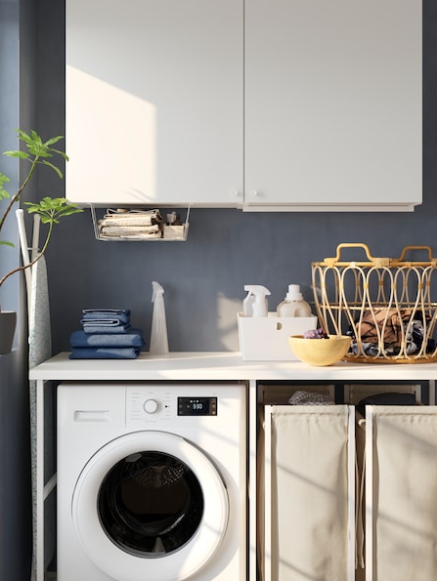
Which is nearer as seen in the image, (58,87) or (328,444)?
(328,444)

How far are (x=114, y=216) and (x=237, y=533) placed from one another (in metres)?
1.22

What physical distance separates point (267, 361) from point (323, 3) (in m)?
1.28

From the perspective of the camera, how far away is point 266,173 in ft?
9.11

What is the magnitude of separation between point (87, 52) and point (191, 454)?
145cm

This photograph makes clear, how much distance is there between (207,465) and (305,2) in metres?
1.64

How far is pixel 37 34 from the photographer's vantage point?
309 centimetres

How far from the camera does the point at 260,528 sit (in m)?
2.59

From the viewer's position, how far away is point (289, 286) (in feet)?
9.31

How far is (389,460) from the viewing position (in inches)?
98.7

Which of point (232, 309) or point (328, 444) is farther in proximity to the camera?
point (232, 309)

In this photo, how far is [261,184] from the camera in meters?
2.78

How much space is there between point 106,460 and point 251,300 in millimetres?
805

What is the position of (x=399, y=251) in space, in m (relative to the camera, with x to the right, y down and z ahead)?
(0.73, -0.16, 3.13)

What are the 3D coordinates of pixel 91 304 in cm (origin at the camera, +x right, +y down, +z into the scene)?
(-51, 6, 313)

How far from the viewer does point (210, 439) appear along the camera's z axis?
2519mm

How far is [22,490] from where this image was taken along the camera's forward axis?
274 cm

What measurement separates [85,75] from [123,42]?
0.18 metres

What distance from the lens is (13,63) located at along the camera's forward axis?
2.83m

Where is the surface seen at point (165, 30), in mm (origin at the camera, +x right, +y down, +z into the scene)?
(-186, -916, 2773)
